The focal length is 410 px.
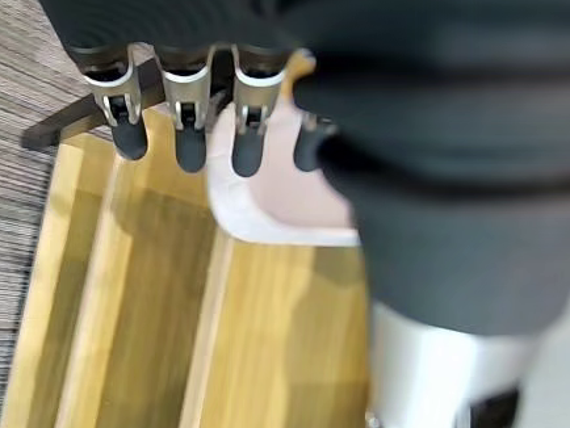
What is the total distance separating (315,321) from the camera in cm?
29.7

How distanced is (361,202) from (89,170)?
19.48 inches

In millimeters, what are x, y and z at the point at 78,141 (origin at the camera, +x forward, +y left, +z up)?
(484, 254, 89)

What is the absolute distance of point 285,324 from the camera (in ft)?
0.91

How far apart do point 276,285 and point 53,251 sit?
1.134 feet

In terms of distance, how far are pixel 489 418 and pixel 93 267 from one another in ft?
1.09

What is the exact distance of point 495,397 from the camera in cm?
9.4

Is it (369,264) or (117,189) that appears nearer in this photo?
(369,264)

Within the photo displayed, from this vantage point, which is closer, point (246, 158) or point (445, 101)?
point (445, 101)

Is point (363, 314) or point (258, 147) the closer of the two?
point (258, 147)

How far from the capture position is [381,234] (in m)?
0.08

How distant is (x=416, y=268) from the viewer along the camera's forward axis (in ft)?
0.25

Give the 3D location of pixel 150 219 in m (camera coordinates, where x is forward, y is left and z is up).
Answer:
(0.373, 0.127, -0.006)

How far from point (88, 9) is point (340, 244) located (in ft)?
0.68

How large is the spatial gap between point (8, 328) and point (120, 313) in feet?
0.94

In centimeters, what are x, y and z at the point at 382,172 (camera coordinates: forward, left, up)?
(6.9, -1.6, 0.7)

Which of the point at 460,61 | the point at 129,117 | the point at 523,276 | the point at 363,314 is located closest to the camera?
the point at 460,61

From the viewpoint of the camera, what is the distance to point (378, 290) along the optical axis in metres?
0.09

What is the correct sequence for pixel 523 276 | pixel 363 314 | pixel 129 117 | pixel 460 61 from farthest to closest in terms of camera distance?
1. pixel 363 314
2. pixel 129 117
3. pixel 523 276
4. pixel 460 61

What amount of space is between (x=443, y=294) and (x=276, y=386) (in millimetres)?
223

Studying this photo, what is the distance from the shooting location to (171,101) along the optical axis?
13.8 cm

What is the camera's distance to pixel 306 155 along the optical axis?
0.457ft

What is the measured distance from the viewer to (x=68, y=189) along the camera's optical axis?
48.1 cm
